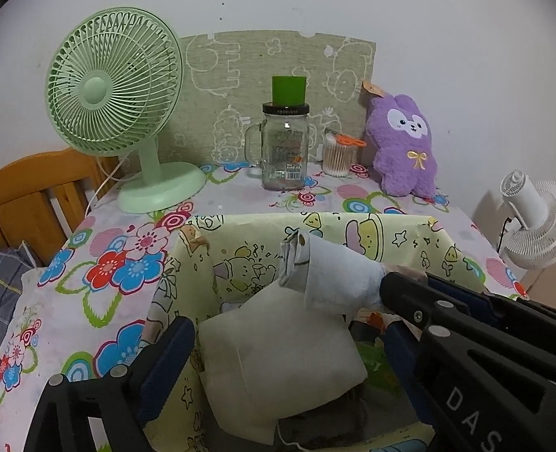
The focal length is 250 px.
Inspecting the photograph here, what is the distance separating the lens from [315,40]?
1.274 feet

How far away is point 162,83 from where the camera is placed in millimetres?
252

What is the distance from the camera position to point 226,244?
6.92 inches

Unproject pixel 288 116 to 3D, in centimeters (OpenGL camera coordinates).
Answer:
(1.4, 16.3, -35.0)

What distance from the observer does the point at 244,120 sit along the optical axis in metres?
0.482

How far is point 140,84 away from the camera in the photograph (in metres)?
0.233

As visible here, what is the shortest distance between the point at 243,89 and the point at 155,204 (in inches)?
10.88

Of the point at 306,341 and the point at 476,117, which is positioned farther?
the point at 476,117

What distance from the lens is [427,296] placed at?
89mm

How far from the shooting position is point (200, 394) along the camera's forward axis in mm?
131

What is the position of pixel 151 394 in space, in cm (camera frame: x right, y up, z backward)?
(-4.2, -5.3, -6.1)

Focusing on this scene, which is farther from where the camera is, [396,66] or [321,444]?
[396,66]

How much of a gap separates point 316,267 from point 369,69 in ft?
1.628

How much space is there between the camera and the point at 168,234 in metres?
0.321

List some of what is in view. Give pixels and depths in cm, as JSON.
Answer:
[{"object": "yellow cartoon-printed box", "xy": [367, 230], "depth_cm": 17.7}, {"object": "purple plush rabbit", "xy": [404, 144], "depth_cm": 39.2}, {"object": "flowered tablecloth", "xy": [122, 259], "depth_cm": 28.1}]

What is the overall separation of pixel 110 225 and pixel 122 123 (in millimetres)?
171

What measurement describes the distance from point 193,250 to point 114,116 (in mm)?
233

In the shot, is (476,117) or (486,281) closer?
(486,281)
